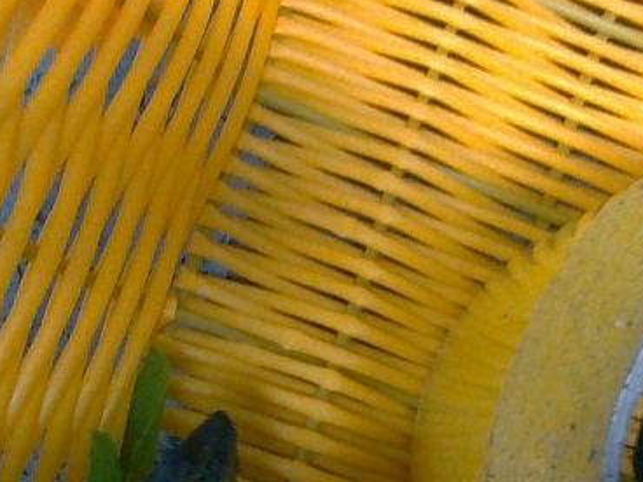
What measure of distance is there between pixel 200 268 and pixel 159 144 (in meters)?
0.026

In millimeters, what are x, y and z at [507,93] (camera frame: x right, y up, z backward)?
(40, 31, -149)

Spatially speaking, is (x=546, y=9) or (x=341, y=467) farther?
(x=546, y=9)

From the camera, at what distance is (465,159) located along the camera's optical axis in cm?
14.5

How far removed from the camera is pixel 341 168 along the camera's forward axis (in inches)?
5.64

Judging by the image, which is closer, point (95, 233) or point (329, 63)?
point (95, 233)

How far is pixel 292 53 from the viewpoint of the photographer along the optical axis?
0.149 metres

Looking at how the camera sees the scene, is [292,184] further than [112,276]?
Yes

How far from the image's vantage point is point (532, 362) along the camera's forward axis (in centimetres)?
8.6

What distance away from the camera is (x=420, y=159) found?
14.5 centimetres

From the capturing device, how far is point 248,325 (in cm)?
13.4

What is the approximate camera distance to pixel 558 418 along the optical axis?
84mm

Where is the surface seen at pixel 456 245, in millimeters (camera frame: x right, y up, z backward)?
(28, -1, -141)

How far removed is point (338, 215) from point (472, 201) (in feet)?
0.092

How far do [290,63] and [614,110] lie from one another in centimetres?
7.0

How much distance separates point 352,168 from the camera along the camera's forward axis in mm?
143

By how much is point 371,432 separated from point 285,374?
20mm

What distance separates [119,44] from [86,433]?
0.208 feet

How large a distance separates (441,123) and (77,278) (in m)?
0.078

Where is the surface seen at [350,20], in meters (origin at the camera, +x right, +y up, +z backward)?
(0.006, 0.046, -0.151)

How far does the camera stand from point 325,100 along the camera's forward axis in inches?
5.79
